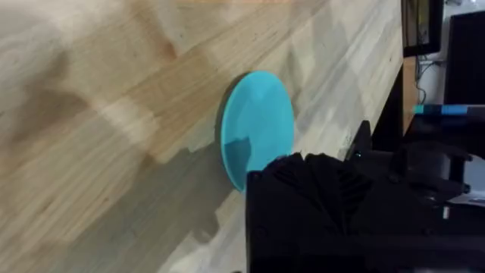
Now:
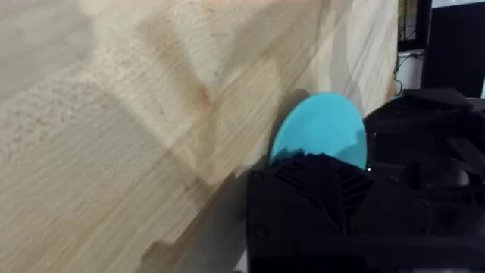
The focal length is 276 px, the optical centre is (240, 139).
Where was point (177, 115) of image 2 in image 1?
[148, 59]
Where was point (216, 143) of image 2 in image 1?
[182, 88]
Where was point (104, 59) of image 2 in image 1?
[94, 11]
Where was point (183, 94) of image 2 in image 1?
[153, 45]
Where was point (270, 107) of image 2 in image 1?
[236, 72]
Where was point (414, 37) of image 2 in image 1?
[427, 41]
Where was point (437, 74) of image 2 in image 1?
[462, 82]
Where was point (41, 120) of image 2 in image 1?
[53, 41]
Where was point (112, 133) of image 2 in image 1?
[98, 60]
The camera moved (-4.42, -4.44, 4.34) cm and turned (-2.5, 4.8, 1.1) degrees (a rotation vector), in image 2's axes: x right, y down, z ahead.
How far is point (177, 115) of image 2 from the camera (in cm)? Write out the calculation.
Match in image 1: (148, 59)
Lens distortion: small
Without the rotation = (148, 59) rotated by (2.5, -4.8, -1.1) degrees = (118, 45)
Disparity in y = 45 - 115 = -70 px
Pixels from centre = 45 - 139 = -94 px
Depth = (focal length · move down - pixels from centre · move ahead) / disparity = (276 · (-4.44) - (-94) · 4.34) / (-70) = (-1225.44 - (-407.96)) / (-70) = -817.48 / (-70) = 11.7 cm
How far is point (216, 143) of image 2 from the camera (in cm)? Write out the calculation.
Match in image 1: (182, 88)
Lens distortion: small
Without the rotation = (182, 88) rotated by (2.5, -4.8, -1.1) degrees = (156, 76)
Disparity in y = 76 - 143 = -67 px
Pixels from centre = 76 - 139 = -63 px
Depth = (focal length · move down - pixels from centre · move ahead) / disparity = (276 · (-4.44) - (-63) · 4.34) / (-67) = (-1225.44 - (-273.42)) / (-67) = -952.02 / (-67) = 14.2 cm
